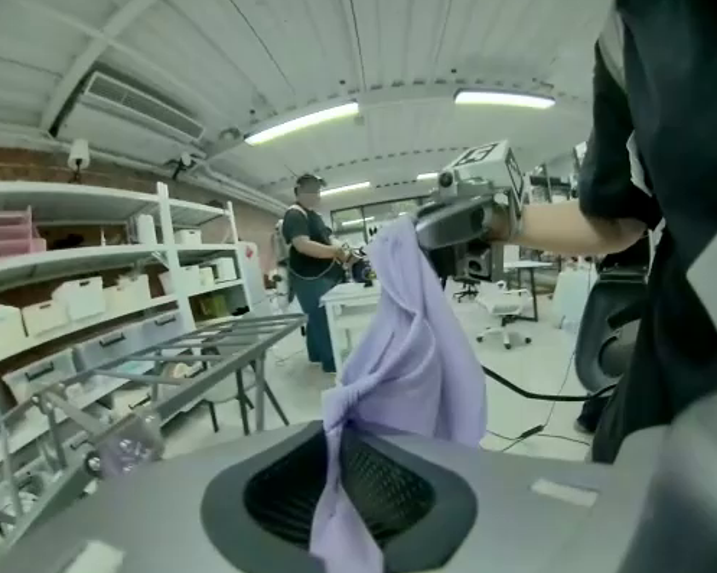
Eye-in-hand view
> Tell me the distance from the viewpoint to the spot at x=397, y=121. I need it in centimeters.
Approx. 277.6 centimeters
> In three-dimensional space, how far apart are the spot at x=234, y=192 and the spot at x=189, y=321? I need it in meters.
Approx. 2.551 meters
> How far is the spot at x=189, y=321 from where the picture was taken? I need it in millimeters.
Approx. 1506 millimeters
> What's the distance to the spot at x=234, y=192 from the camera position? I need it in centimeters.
Approx. 315.1 centimeters
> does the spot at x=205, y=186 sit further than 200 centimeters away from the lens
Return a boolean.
True
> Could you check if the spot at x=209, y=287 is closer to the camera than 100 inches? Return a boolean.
True
